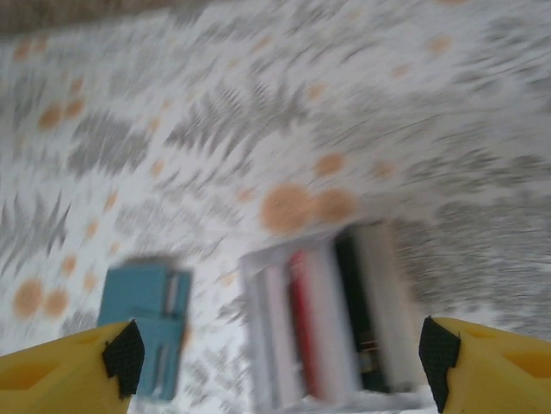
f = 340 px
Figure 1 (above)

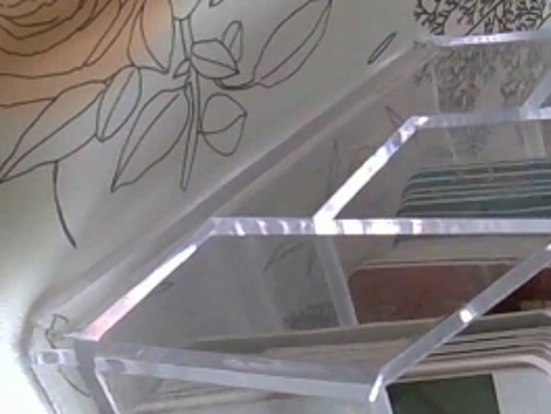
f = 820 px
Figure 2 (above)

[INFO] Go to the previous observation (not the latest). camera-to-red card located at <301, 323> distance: 204 mm.
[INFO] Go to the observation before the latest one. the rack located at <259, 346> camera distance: 242 mm.
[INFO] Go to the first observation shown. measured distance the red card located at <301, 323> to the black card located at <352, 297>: 39 mm.
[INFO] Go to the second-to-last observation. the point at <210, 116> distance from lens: 357 mm.
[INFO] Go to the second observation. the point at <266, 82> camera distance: 129 mm.
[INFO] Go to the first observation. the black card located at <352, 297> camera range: 184 mm.
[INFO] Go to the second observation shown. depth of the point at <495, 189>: 111 mm.
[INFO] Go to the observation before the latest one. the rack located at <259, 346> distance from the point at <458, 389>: 184 mm.
